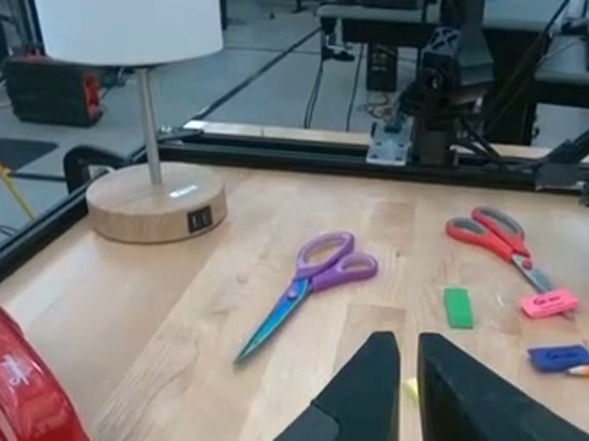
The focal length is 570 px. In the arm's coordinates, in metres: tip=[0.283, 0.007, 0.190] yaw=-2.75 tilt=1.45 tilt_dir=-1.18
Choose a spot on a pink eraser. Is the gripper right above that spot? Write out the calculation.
Pink eraser: pixel (554, 302)
Going straight down, the gripper lands: below the image
Error right in the image ≈ 0.160 m
Error up in the image ≈ 0.322 m
Image right, in the arm's axes = (cos(yaw), sin(yaw)) = (cos(-2.75), sin(-2.75)) = (-0.924, -0.382)
Image up, in the arm's axes = (-sin(yaw), cos(yaw)) = (0.382, -0.924)
Move = error right × image right + error up × image up = 0.160 × (-0.924, -0.382) + 0.322 × (0.382, -0.924) = (-0.025, -0.359) m
New position = tip + move = (0.283, 0.007) + (-0.025, -0.359) = (0.258, -0.352) m
Length of the move = √((-0.025)² + (-0.359)²) = 0.360 m
Lined up (within 0.02 m)? 0.360 ≥ 0.02, so no
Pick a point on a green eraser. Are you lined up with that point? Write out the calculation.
Green eraser: pixel (455, 298)
Going straight down, the gripper lands: below the image
Error right in the image ≈ 0.078 m
Error up in the image ≈ 0.328 m
Image right, in the arm's axes = (cos(yaw), sin(yaw)) = (cos(-2.75), sin(-2.75)) = (-0.924, -0.382)
Image up, in the arm's axes = (-sin(yaw), cos(yaw)) = (0.382, -0.924)
Move = error right × image right + error up × image up = 0.078 × (-0.924, -0.382) + 0.328 × (0.382, -0.924) = (0.053, -0.333) m
New position = tip + move = (0.283, 0.007) + (0.053, -0.333) = (0.336, -0.326) m
Length of the move = √(0.053² + (-0.333)²) = 0.337 m
Lined up (within 0.02 m)? 0.337 ≥ 0.02, so no
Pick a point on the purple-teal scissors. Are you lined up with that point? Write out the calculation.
Purple-teal scissors: pixel (335, 265)
Going straight down, the gripper lands: below the image
Error right in the image ≈ -0.025 m
Error up in the image ≈ 0.378 m
Image right, in the arm's axes = (cos(yaw), sin(yaw)) = (cos(-2.75), sin(-2.75)) = (-0.924, -0.382)
Image up, in the arm's axes = (-sin(yaw), cos(yaw)) = (0.382, -0.924)
Move = error right × image right + error up × image up = -0.025 × (-0.924, -0.382) + 0.378 × (0.382, -0.924) = (0.167, -0.340) m
New position = tip + move = (0.283, 0.007) + (0.167, -0.340) = (0.450, -0.333) m
Length of the move = √(0.167² + (-0.340)²) = 0.379 m
Lined up (within 0.02 m)? 0.379 ≥ 0.02, so no
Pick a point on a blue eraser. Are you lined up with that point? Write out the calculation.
Blue eraser: pixel (554, 358)
Going straight down, the gripper lands: below the image
Error right in the image ≈ 0.140 m
Error up in the image ≈ 0.250 m
Image right, in the arm's axes = (cos(yaw), sin(yaw)) = (cos(-2.75), sin(-2.75)) = (-0.924, -0.382)
Image up, in the arm's axes = (-sin(yaw), cos(yaw)) = (0.382, -0.924)
Move = error right × image right + error up × image up = 0.140 × (-0.924, -0.382) + 0.250 × (0.382, -0.924) = (-0.034, -0.284) m
New position = tip + move = (0.283, 0.007) + (-0.034, -0.284) = (0.249, -0.277) m
Length of the move = √((-0.034)² + (-0.284)²) = 0.286 m
Lined up (within 0.02 m)? 0.286 ≥ 0.02, so no
